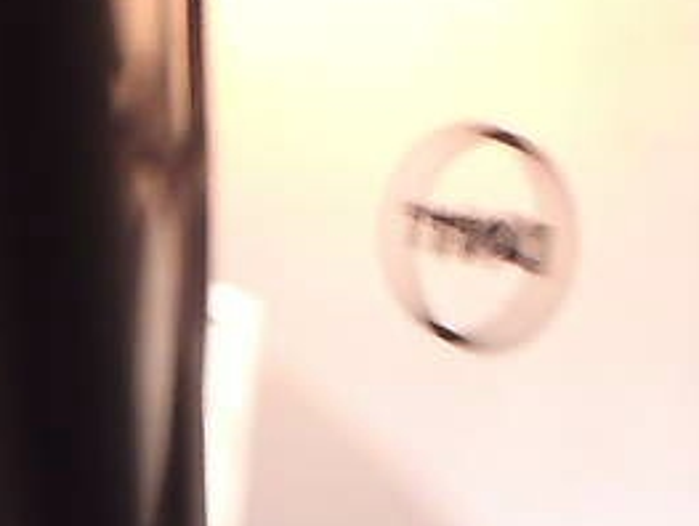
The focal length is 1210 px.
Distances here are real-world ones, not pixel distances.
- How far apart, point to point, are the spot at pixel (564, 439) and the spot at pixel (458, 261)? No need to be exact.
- 4 centimetres
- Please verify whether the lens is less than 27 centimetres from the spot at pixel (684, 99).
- yes
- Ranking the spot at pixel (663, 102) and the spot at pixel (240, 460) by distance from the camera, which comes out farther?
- the spot at pixel (240, 460)
